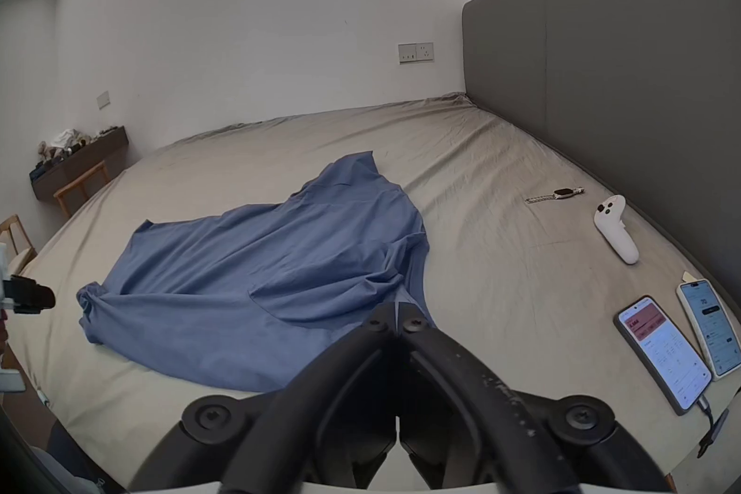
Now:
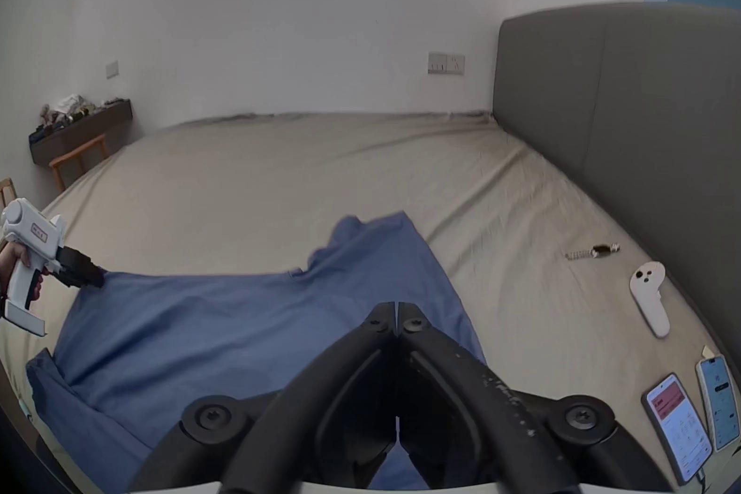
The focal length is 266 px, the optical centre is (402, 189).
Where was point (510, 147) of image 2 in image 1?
[481, 120]
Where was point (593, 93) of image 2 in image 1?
[543, 55]
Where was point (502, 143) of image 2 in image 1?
[474, 117]
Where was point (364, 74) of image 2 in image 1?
[341, 72]
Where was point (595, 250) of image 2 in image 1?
[557, 193]
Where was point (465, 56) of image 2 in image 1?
[433, 42]
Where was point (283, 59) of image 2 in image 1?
[264, 69]
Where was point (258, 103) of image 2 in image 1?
[245, 113]
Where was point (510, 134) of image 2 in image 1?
[482, 110]
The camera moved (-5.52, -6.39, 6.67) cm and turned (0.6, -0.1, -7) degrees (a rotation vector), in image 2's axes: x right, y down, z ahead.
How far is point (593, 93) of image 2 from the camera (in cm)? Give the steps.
In image 1: (543, 55)
Lens distortion: too large to triangulate
Depth by eye ≈ 52.7 cm
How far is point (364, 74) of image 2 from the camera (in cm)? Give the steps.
In image 1: (341, 72)
Lens distortion: too large to triangulate
Depth by eye ≈ 119.3 cm
